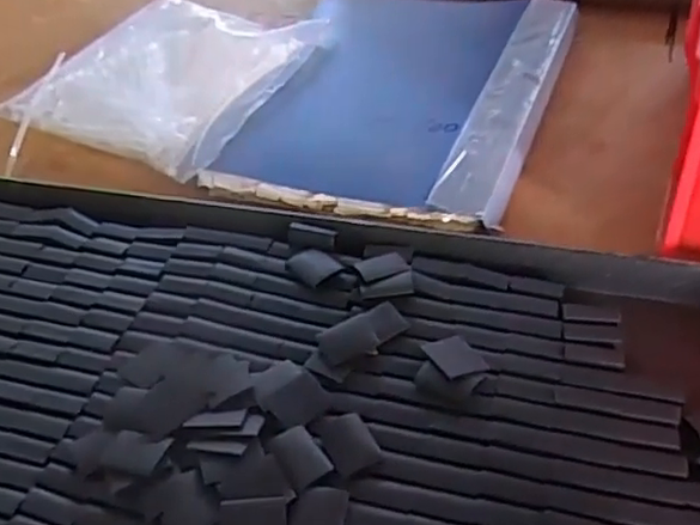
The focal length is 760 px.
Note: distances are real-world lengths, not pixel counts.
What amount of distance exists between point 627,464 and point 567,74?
38.9cm

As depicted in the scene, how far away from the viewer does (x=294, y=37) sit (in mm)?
671

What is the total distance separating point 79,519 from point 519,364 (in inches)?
9.48

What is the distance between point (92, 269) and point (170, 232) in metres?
0.057

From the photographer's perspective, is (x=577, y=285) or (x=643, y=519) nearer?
(x=643, y=519)

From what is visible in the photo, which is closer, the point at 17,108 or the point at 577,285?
the point at 577,285

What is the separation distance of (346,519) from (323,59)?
423 millimetres

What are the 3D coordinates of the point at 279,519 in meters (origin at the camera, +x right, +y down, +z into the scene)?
(-0.034, 0.122, 0.356)

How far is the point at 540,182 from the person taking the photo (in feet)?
1.849

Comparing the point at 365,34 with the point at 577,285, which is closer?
the point at 577,285

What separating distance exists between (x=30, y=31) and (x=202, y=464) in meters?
0.602

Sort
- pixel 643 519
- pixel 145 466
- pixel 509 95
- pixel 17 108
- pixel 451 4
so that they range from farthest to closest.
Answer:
pixel 451 4 > pixel 17 108 > pixel 509 95 > pixel 145 466 > pixel 643 519

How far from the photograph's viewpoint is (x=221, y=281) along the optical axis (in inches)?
18.97

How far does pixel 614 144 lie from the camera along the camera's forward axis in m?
0.574

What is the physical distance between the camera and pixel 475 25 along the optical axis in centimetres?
68.3

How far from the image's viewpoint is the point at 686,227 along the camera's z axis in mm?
461

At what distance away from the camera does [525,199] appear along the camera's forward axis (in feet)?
1.816

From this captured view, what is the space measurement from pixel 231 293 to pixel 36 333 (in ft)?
0.392

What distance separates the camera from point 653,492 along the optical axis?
35.5 cm

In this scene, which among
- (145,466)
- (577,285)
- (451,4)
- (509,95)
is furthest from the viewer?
(451,4)

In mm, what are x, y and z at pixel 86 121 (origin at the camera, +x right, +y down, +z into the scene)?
(-214, -114, 624)

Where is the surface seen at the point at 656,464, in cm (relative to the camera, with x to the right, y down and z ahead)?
(15.0, 9.9, 36.5)

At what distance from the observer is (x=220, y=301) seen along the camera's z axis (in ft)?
1.536
